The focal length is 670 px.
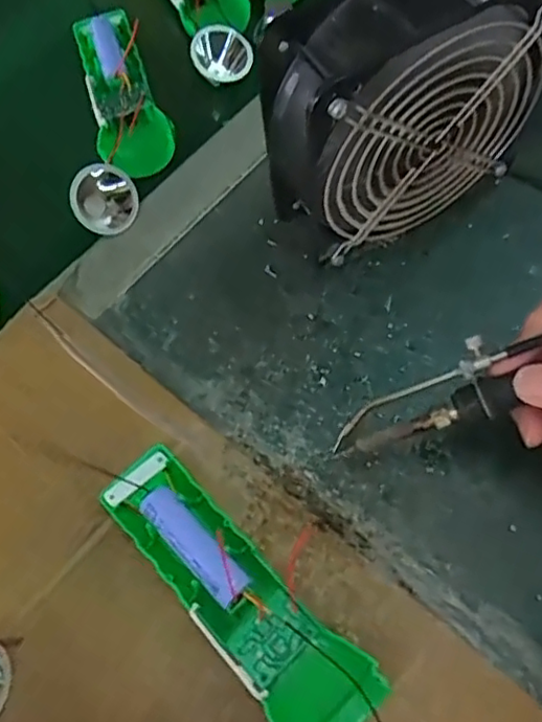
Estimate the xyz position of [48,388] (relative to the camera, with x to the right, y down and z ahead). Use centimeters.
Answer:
(-12.6, 1.6, 37.9)

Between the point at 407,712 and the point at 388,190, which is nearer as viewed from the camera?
the point at 407,712

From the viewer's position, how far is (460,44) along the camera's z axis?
29.5cm

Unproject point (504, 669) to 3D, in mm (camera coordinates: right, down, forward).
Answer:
(108, 143, 312)

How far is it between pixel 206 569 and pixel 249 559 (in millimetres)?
22

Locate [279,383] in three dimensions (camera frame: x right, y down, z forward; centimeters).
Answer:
(0.5, 1.3, 38.2)

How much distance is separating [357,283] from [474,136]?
10.4 centimetres

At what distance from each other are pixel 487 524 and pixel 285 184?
21.2 centimetres

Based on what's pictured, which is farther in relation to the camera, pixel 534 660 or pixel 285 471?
pixel 285 471

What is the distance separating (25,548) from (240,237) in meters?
0.22

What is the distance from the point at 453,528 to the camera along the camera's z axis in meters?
0.34

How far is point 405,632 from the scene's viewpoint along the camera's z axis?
12.63 inches

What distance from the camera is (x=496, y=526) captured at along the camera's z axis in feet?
1.12

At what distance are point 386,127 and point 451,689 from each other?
0.855 feet

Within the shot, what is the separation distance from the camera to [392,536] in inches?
13.56

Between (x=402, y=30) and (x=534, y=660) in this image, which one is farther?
(x=534, y=660)

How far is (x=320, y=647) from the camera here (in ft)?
0.97

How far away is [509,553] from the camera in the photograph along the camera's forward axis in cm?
33.7

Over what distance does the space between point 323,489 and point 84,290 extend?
0.19m

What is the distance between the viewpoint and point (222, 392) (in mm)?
381

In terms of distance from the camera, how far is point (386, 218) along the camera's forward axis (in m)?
0.39

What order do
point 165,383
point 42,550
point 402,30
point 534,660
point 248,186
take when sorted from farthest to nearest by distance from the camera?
point 248,186 → point 165,383 → point 42,550 → point 534,660 → point 402,30

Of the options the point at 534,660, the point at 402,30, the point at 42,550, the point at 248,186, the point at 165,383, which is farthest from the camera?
the point at 248,186
